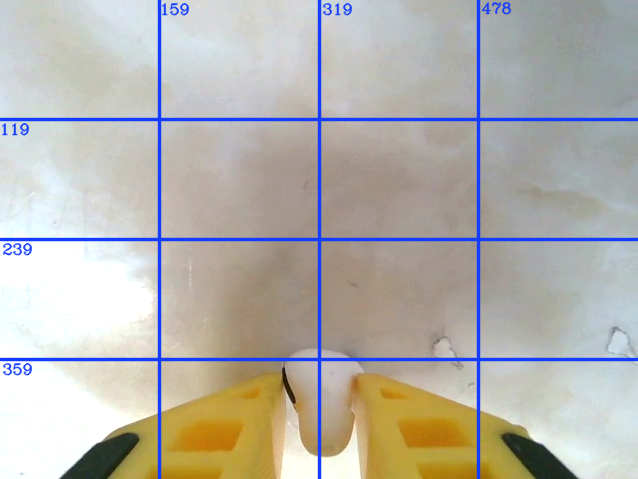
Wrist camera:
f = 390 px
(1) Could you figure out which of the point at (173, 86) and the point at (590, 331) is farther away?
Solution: Looks like the point at (590, 331).
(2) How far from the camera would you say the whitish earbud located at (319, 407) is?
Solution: Somewhere near 8.8 centimeters.
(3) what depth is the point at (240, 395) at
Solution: Estimated at 7.8 centimeters.
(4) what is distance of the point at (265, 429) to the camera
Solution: The point at (265, 429) sits about 6.5 centimeters away.
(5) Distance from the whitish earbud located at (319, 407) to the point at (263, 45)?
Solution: Just about 7.7 centimeters.
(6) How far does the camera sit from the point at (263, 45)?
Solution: Roughly 7.4 centimeters.
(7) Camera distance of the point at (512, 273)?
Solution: It's 9.7 centimeters away.
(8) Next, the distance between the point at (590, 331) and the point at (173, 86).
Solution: approx 11.9 centimeters
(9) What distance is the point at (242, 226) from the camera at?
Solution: 8.3 centimeters from the camera.
